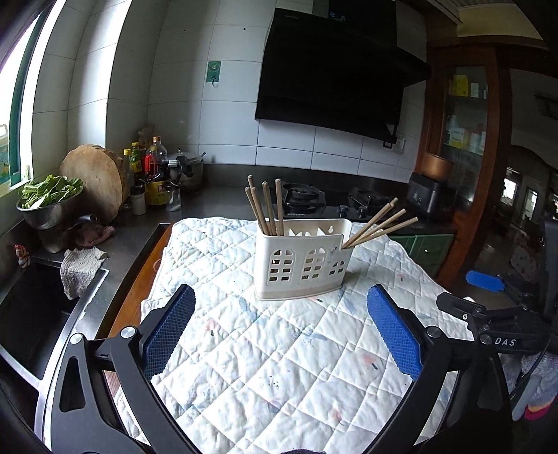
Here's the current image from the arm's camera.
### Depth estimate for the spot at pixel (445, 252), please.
41.3 inches

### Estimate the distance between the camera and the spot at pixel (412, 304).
15.9 inches

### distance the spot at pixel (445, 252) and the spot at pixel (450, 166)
20.6 inches

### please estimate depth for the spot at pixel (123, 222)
24.9 inches

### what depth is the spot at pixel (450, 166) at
36.1 inches

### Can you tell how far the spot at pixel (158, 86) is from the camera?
33.9 inches

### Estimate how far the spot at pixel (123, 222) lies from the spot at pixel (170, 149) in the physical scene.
22.9 inches

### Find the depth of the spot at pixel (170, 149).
40.8 inches

